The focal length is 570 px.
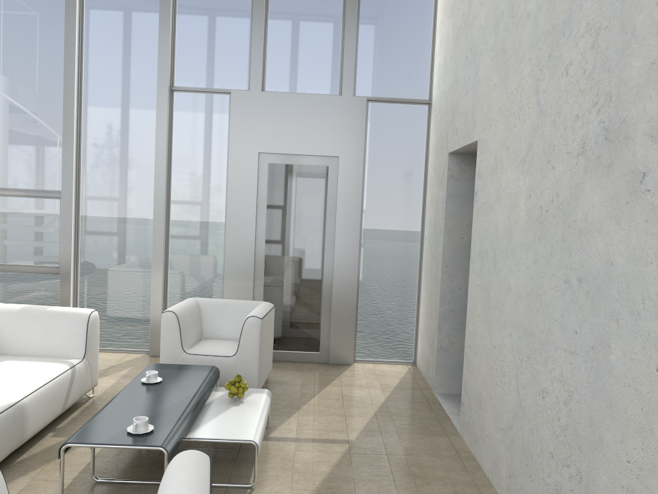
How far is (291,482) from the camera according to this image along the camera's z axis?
3257 millimetres

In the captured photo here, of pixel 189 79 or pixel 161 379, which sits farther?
pixel 189 79

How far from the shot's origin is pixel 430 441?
394cm

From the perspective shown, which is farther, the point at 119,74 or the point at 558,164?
the point at 119,74

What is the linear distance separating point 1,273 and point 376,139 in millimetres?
4063

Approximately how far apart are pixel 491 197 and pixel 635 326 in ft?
5.86

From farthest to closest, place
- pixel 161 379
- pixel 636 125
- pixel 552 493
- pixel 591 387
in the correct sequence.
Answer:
1. pixel 161 379
2. pixel 552 493
3. pixel 591 387
4. pixel 636 125

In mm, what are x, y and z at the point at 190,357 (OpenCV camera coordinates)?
(-1106, 885, 4551)

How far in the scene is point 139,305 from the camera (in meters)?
5.87

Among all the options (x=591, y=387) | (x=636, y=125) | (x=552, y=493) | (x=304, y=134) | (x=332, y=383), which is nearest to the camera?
(x=636, y=125)

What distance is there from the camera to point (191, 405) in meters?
3.33

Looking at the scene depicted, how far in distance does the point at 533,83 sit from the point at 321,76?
3.11 m

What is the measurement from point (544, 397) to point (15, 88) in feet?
18.5

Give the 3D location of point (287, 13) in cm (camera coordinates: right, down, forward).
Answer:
(-42, -234, 571)

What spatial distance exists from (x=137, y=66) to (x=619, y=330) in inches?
203

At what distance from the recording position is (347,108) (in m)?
5.67

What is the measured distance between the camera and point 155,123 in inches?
222

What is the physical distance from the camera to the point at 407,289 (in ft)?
19.4

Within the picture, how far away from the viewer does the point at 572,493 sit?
2339 mm

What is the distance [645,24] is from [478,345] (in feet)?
7.50

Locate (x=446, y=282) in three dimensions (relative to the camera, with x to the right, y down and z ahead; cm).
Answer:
(102, 31, 497)

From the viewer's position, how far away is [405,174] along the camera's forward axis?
5832 mm

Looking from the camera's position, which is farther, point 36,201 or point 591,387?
point 36,201
